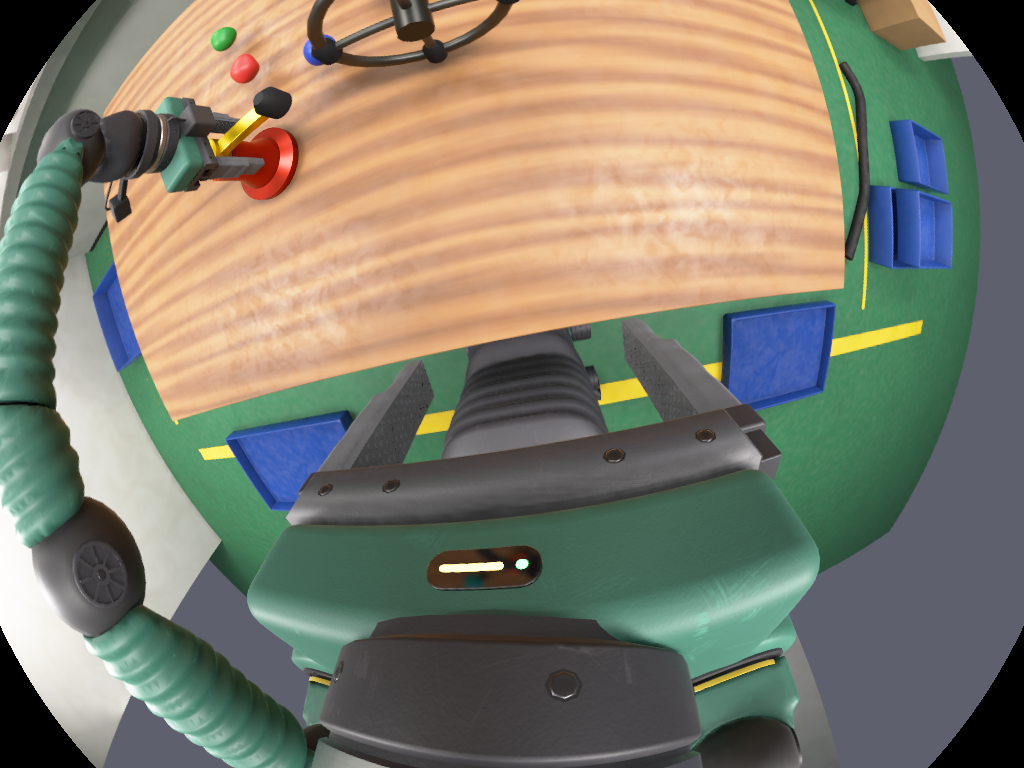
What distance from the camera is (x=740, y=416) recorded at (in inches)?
3.11

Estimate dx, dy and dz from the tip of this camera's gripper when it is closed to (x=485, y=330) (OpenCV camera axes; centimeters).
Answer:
(-4.4, -6.2, 29.3)

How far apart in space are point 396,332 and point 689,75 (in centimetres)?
58.1

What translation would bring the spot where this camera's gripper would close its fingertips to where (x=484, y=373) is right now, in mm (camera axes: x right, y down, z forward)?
(-62, -8, 509)

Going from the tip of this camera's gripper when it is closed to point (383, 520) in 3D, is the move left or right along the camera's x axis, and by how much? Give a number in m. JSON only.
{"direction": "left", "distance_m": 0.033}

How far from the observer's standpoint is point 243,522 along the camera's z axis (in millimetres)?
2193

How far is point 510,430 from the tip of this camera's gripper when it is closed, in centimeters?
33.1

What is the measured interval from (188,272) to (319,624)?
775 millimetres

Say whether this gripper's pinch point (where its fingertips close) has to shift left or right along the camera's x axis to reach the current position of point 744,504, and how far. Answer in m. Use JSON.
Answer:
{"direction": "right", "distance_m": 0.033}

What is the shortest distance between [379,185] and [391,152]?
5.0 cm

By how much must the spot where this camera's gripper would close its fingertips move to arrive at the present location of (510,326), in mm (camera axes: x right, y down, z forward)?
(-8, -67, 289)

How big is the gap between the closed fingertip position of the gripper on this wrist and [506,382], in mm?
430

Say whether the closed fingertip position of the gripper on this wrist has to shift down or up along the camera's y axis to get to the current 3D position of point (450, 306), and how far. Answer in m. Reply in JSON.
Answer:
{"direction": "up", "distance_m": 0.095}

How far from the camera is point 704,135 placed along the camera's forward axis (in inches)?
13.01

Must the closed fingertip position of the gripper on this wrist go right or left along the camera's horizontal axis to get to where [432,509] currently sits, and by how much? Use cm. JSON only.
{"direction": "left", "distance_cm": 2.2}

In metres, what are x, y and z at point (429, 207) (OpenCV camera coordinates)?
(-0.110, -0.235, 0.403)

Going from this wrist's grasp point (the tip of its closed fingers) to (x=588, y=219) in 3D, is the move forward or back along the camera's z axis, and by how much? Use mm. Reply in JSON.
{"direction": "forward", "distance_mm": 218}

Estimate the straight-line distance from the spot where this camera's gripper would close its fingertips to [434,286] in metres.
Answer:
0.315

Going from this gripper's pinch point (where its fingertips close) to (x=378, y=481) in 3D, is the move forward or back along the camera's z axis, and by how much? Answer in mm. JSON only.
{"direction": "back", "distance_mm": 109}

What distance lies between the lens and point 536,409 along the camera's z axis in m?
0.518
